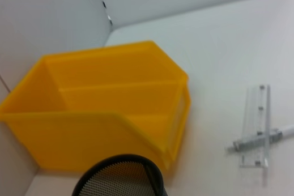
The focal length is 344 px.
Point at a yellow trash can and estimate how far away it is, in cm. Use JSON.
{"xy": [102, 125], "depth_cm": 37.4}
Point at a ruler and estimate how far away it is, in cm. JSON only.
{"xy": [258, 125], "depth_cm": 41.7}
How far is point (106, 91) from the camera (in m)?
0.511
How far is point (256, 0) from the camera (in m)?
0.683
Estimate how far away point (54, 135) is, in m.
0.421
